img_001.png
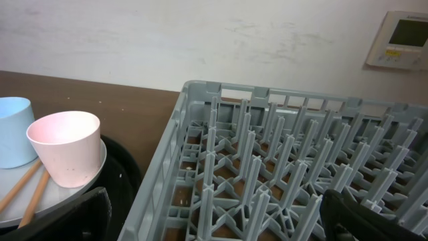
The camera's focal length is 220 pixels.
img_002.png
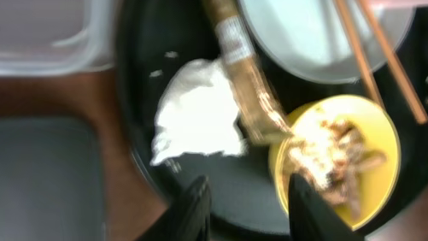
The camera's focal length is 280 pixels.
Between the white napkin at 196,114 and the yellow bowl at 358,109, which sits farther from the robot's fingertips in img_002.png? yellow bowl
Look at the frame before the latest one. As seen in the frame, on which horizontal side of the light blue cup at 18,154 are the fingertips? right
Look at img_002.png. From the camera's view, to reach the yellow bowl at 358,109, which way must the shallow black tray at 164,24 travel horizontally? right
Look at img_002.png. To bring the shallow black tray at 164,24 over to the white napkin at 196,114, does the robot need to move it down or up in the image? down
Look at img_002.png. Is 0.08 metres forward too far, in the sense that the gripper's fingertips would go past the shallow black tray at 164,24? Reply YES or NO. NO
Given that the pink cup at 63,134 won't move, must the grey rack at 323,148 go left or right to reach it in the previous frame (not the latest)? left
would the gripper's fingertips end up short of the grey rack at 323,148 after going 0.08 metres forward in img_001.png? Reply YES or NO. YES
